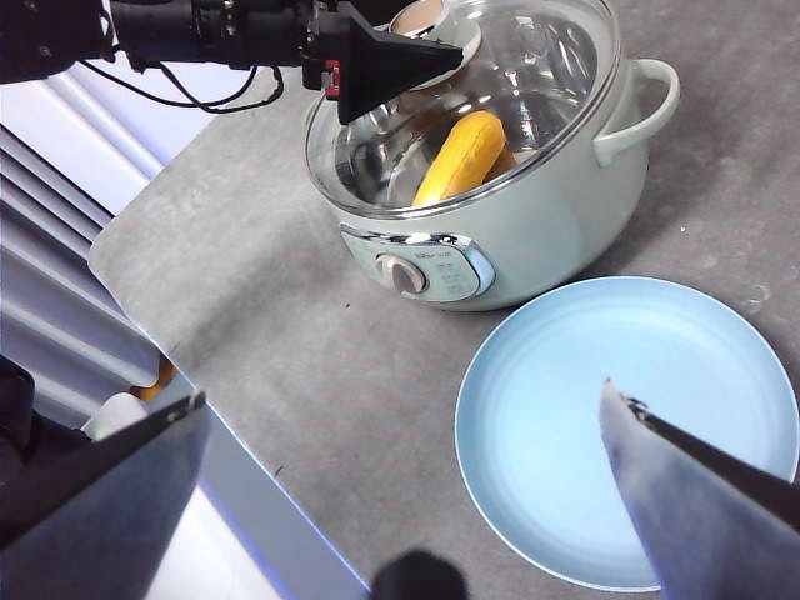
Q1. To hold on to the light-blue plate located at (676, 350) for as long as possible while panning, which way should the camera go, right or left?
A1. Right

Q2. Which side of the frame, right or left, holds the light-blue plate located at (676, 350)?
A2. Right

